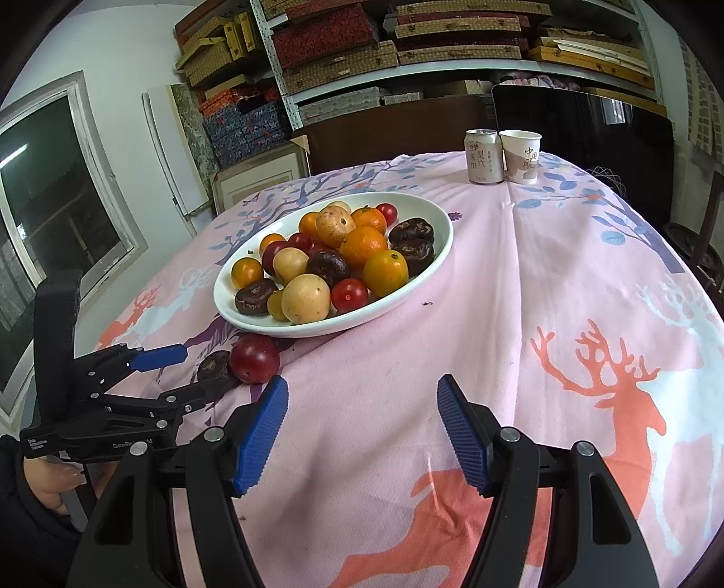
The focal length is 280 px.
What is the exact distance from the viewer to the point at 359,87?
100.7 cm

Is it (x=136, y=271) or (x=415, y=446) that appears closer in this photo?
(x=415, y=446)

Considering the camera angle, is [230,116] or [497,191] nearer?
[497,191]

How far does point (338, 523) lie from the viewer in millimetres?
113

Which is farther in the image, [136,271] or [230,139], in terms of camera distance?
[230,139]

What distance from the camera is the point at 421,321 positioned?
8.42 inches

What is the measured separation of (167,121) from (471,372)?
1778 millimetres

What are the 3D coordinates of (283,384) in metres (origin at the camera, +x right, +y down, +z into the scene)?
(-0.035, 0.033, 0.116)

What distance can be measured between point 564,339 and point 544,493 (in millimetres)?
110

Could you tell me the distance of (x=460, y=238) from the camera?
0.945 ft

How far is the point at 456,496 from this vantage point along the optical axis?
111mm

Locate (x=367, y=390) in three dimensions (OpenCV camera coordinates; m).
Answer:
(0.002, 0.054, 0.179)

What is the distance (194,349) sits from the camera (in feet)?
0.850

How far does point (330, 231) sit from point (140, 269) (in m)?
1.344

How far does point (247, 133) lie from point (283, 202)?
1.141 meters

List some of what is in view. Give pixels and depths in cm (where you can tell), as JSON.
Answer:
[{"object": "dark brown water chestnut", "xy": [213, 363]}, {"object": "paper cup", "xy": [521, 155], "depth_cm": 33.9}, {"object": "white oval plate", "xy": [434, 267], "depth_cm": 20.5}, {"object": "drink can", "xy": [483, 155], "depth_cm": 36.8}, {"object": "red plum", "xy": [254, 357], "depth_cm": 18.8}]

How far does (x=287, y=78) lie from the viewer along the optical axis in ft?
3.107

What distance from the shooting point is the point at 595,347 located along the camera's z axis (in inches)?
5.72
